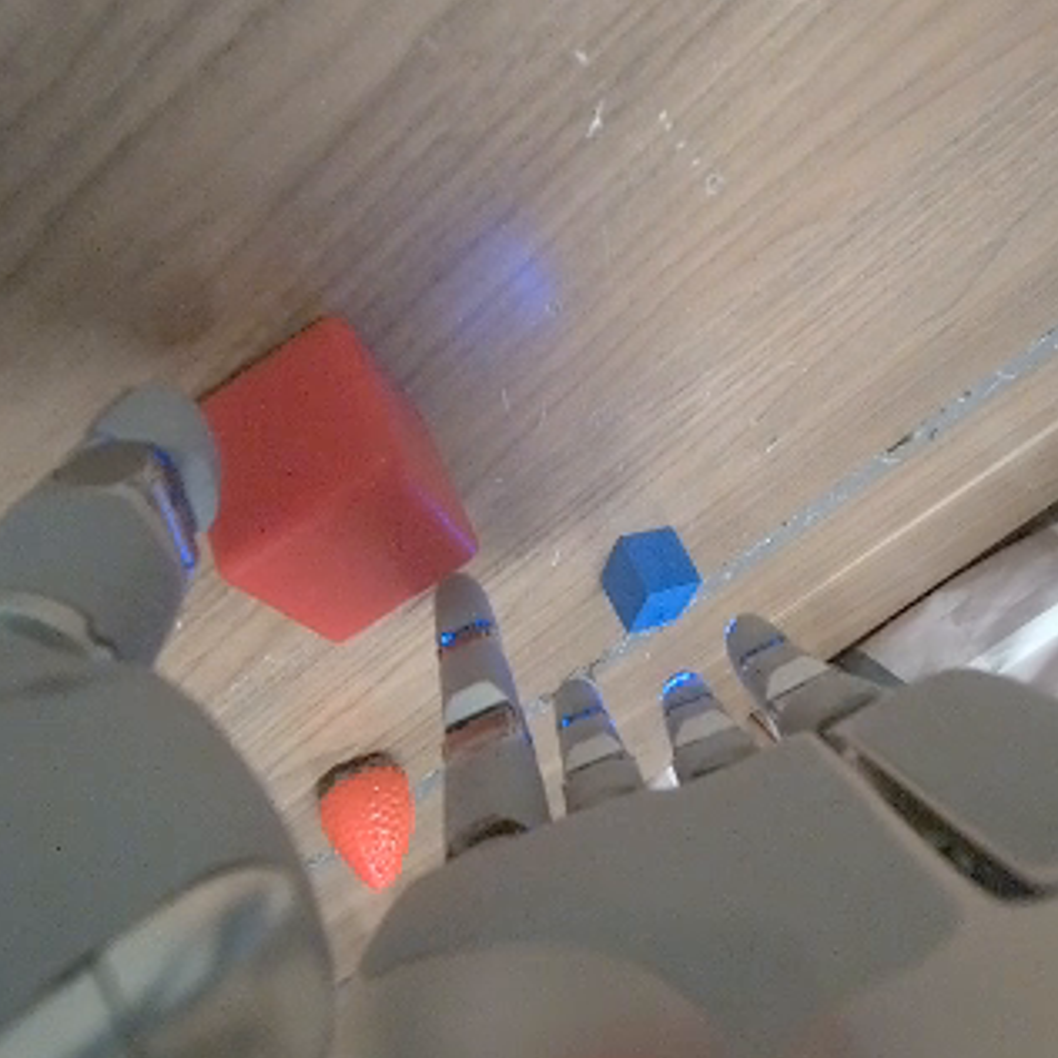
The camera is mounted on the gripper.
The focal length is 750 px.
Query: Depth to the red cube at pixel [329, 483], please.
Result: 140 mm.
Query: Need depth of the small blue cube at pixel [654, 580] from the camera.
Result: 274 mm.
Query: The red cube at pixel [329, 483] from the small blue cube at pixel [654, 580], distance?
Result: 152 mm.
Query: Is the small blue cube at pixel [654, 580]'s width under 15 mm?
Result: No.
